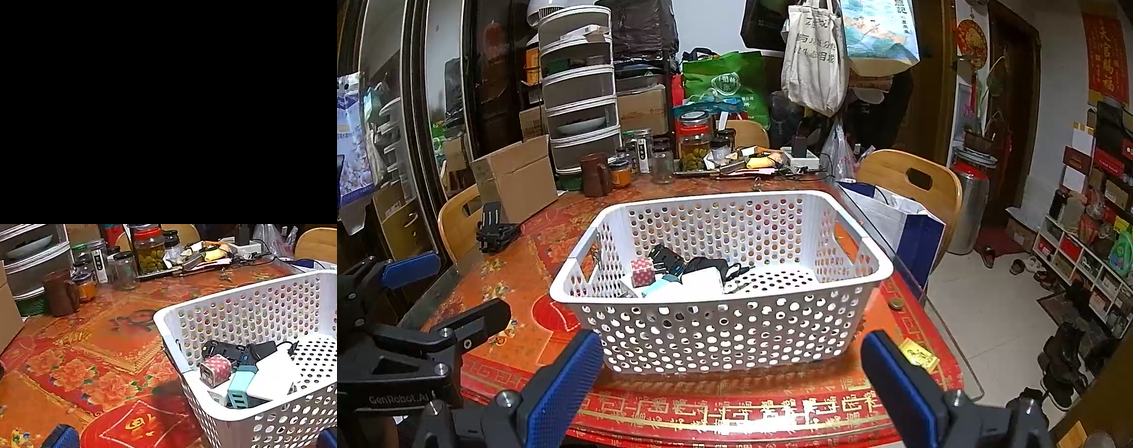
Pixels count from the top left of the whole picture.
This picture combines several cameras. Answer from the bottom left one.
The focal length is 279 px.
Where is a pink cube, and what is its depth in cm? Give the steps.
Position in the image: (215, 372)
Edges: (208, 357), (222, 383)
Size in the image = sqrt((222 - 208)**2 + (383 - 357)**2) = 30 px
Physical size ~ 4.2 cm
Depth = focal length * physical size / size in the image = 279 * 4.2 / 30 = 39.1 cm
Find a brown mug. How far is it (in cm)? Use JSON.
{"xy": [60, 294], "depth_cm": 73.9}
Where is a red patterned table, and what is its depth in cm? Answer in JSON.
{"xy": [97, 377], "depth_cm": 51.1}
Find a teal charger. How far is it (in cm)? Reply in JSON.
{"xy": [241, 388], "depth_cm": 35.9}
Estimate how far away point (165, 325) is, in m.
0.353
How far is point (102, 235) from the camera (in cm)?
123.6
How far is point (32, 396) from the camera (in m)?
0.478
